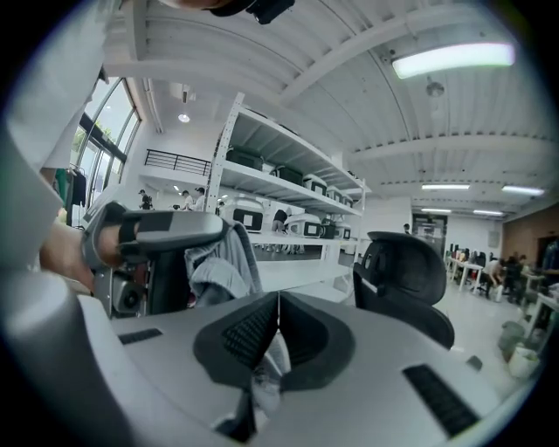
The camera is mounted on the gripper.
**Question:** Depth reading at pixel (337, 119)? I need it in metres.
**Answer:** Looks like 1.67 metres.

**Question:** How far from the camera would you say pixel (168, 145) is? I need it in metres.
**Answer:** I'd estimate 4.20 metres.

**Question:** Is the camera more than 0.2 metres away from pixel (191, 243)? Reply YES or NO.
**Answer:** NO.

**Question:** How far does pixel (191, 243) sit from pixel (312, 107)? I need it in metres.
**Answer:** The distance is about 2.30 metres.

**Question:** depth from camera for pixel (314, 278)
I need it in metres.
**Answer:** Roughly 1.28 metres.

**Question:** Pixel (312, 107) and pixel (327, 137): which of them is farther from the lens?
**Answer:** Probably pixel (327, 137).

